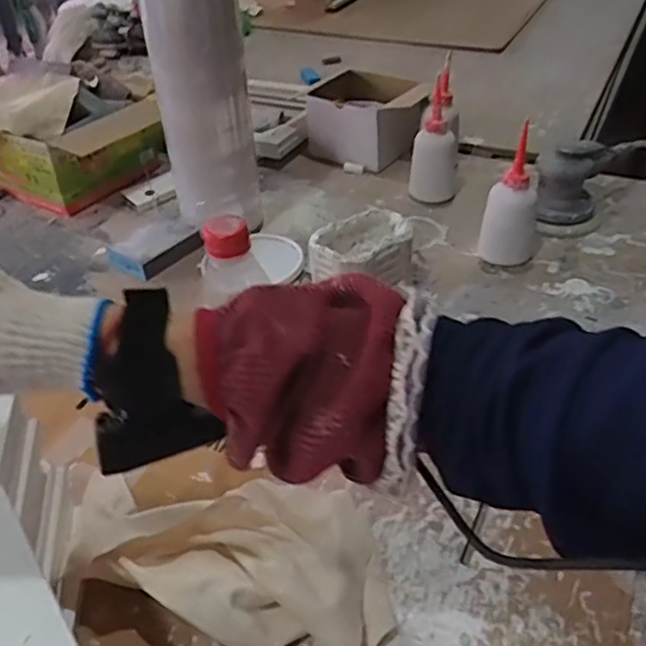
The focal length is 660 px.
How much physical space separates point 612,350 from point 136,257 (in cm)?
64.5

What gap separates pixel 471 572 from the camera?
0.496 metres

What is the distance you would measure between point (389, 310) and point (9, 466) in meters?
0.287

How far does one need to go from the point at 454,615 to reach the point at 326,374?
0.848 ft

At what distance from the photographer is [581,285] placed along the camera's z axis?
2.525ft

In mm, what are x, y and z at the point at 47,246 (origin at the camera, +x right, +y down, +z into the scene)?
(-359, -100, 864)

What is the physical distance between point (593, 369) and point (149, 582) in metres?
0.332

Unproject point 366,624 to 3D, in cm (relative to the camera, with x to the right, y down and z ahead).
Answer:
(3.0, 21.0, 46.3)

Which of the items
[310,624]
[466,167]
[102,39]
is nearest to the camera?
[310,624]

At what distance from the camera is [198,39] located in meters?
0.719

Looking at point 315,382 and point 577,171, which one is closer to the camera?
point 315,382

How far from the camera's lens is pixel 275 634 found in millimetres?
458

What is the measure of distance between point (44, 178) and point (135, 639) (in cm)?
64.9

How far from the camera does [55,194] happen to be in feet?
3.002

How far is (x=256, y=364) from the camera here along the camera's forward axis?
29.9 cm

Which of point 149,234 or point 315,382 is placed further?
point 149,234

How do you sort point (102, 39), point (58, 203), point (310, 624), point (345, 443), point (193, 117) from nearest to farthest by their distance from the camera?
point (345, 443), point (310, 624), point (193, 117), point (58, 203), point (102, 39)

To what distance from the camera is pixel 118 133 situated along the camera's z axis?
101.5 centimetres

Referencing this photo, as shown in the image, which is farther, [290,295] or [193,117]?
[193,117]

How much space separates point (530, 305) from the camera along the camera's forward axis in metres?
0.764

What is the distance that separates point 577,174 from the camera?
83.5cm

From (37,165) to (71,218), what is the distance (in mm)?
82

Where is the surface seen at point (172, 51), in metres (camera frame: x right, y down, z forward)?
(-0.166, -0.300, 0.732)
